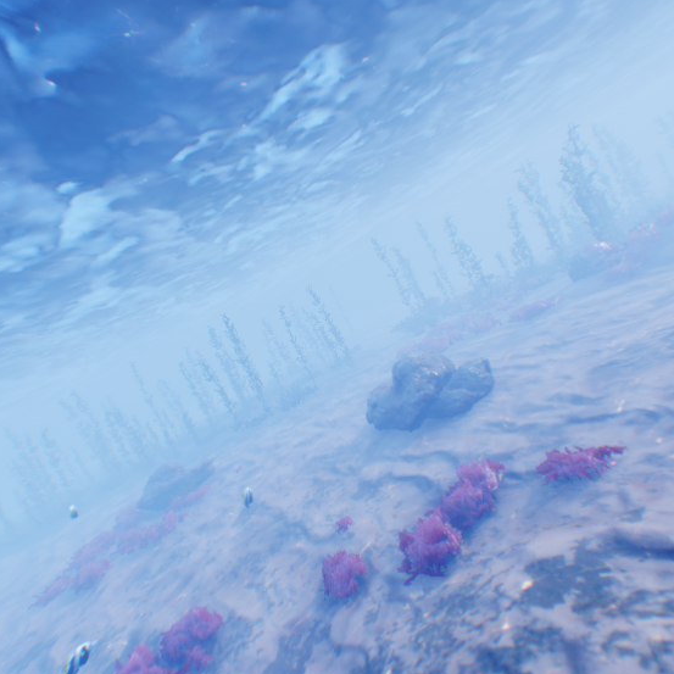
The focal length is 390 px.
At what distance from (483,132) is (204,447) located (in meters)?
35.3

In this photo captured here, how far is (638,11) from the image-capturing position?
77.0 feet

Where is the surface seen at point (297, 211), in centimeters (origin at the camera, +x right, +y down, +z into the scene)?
(-297, -949, 2908)

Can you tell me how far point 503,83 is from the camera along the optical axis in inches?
945

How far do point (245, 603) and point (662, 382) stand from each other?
11.2 meters

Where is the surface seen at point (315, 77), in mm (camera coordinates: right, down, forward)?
(-763, -8892, 13128)

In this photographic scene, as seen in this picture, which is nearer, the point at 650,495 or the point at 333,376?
the point at 650,495

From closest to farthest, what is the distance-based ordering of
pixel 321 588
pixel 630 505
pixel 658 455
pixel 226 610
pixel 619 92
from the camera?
pixel 630 505, pixel 658 455, pixel 321 588, pixel 226 610, pixel 619 92

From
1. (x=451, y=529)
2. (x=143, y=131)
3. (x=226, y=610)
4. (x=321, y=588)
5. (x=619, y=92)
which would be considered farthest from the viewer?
(x=619, y=92)

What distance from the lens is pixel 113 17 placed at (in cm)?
754

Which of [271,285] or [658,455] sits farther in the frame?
[271,285]

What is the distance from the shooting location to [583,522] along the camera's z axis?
6.21 meters

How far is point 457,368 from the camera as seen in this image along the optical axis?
1551 centimetres

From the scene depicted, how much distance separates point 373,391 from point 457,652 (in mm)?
12145

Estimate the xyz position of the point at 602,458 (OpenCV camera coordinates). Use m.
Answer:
(5.19, 2.38, 7.88)

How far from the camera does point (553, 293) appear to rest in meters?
23.2

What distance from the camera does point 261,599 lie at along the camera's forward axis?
9.55m

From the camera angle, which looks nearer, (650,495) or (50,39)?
(650,495)

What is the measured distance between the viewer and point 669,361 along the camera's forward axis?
32.2 feet

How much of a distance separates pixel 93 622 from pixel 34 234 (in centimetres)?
1330

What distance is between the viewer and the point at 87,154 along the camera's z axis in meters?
11.1

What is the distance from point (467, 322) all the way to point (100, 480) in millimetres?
34467

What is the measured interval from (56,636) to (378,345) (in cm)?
2795
